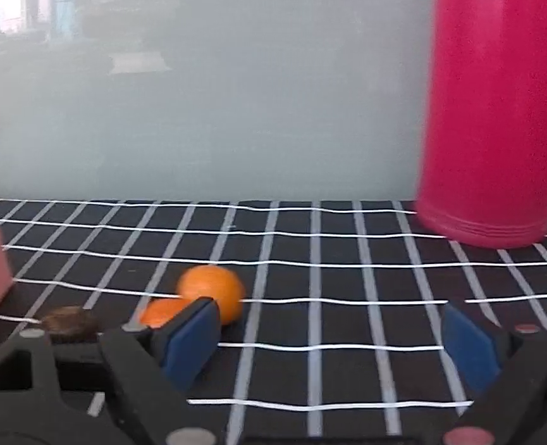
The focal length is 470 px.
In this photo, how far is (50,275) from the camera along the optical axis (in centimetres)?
34.5

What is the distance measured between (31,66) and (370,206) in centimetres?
39.8

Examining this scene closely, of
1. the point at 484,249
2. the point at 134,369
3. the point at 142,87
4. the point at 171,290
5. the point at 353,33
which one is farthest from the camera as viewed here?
the point at 142,87

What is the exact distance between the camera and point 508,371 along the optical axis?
0.07m

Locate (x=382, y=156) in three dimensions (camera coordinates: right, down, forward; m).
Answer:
(0.111, -0.067, 0.471)

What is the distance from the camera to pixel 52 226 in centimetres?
41.8

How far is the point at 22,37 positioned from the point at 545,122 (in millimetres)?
530

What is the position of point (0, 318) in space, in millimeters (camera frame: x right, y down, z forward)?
(-196, 70, 291)

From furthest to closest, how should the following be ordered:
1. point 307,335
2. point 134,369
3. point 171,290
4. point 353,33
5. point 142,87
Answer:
point 142,87, point 353,33, point 171,290, point 307,335, point 134,369

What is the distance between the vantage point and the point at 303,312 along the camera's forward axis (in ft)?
1.01

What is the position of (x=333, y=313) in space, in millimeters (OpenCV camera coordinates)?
(39, 60, 304)

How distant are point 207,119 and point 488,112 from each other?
272 mm

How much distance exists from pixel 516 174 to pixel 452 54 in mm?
113

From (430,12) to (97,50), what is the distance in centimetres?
34.1

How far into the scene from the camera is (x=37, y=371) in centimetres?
7.7

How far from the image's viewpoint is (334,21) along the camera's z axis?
41.8 centimetres

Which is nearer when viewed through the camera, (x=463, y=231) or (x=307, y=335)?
(x=307, y=335)

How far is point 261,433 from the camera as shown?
0.22 m

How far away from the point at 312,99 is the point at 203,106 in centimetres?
11.0

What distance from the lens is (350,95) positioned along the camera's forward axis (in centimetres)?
44.8

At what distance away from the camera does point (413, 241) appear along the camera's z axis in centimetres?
38.5

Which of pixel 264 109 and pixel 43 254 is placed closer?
pixel 43 254

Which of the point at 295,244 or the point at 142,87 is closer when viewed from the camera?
the point at 295,244
